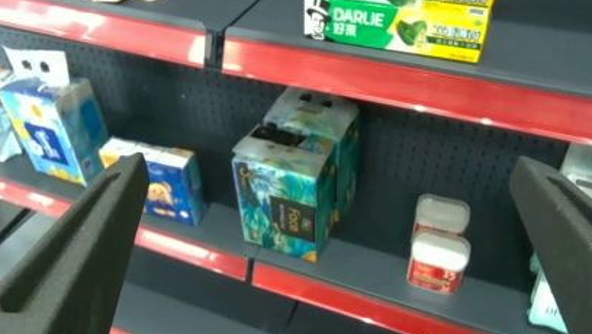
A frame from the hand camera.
<question>How much distance separates the camera from the point at [231, 125]? Tell me briefly.</question>
<answer>Estimated at 966 mm.</answer>
<question>Find which of the point at [350, 189] and the point at [479, 45] lies farther from the camera. Answer in a sentence.</question>
<answer>The point at [350, 189] is more distant.</answer>
<question>If I'm looking through this camera, how far away is the point at [141, 79]? Tell me briefly.</question>
<answer>967 mm or so.</answer>
<question>Checking: how far is the point at [392, 76] from my camera right now? Tell me briefly.</question>
<answer>Around 477 mm.</answer>
